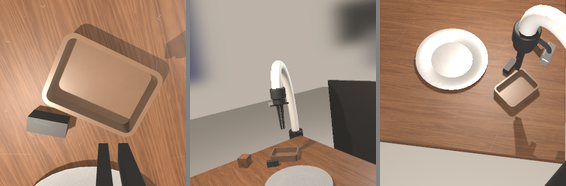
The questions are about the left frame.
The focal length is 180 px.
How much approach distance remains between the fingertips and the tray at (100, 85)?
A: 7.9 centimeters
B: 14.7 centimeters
B
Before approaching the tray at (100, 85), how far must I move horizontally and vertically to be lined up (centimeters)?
0.4 centimeters to the left and 1.1 centimeters up.
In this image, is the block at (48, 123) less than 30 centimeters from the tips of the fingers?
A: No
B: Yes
B
